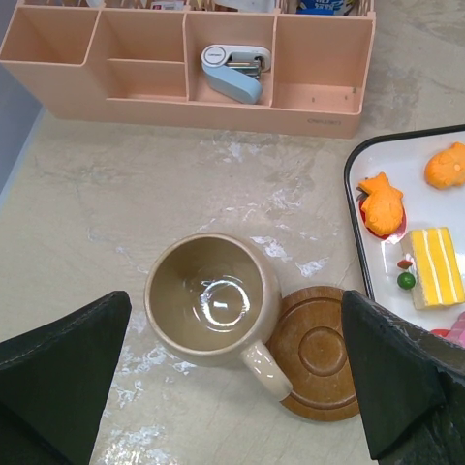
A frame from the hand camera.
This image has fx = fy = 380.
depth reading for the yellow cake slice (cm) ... 30.1
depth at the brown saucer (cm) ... 32.1
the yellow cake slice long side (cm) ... 6.3
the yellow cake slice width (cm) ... 3.6
